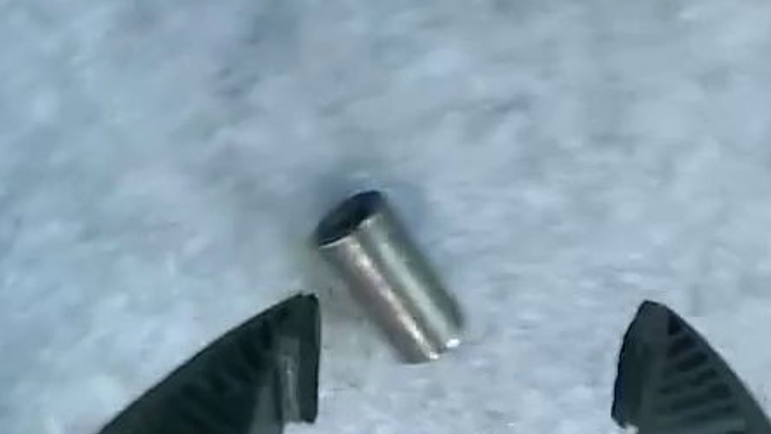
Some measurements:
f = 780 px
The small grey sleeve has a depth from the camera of 16.2cm.
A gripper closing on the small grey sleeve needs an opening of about 1.8cm.
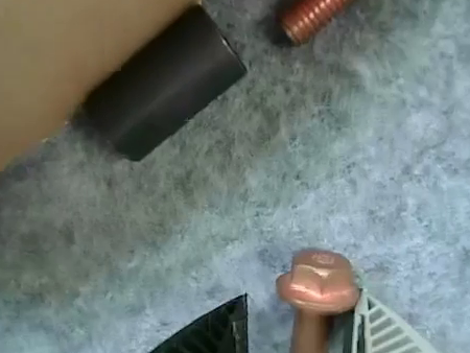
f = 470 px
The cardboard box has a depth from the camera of 7.8cm.
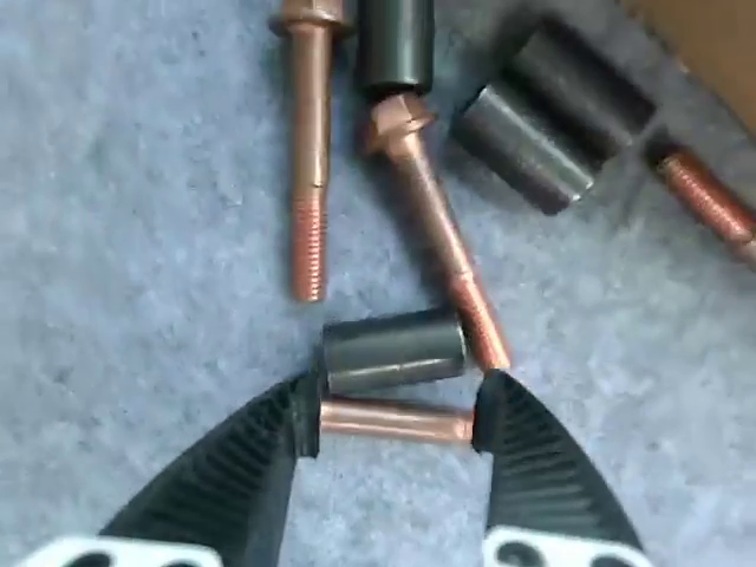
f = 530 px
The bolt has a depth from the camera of 13.8cm.
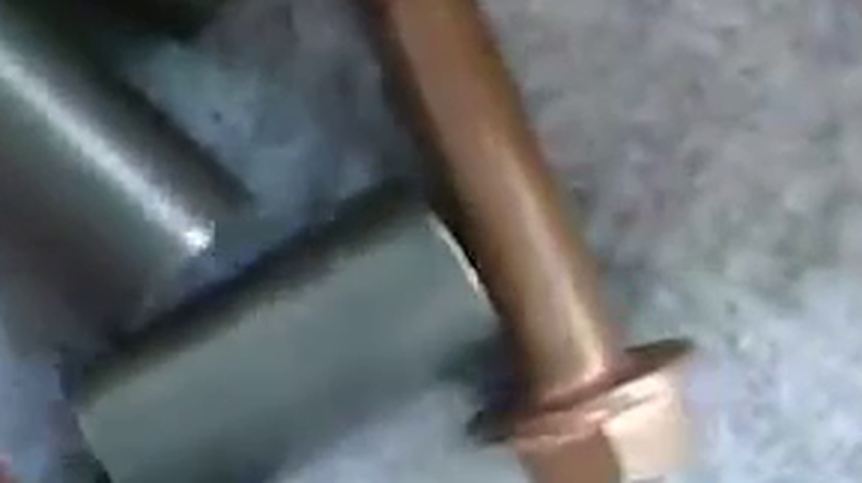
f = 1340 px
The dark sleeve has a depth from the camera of 11.0cm.
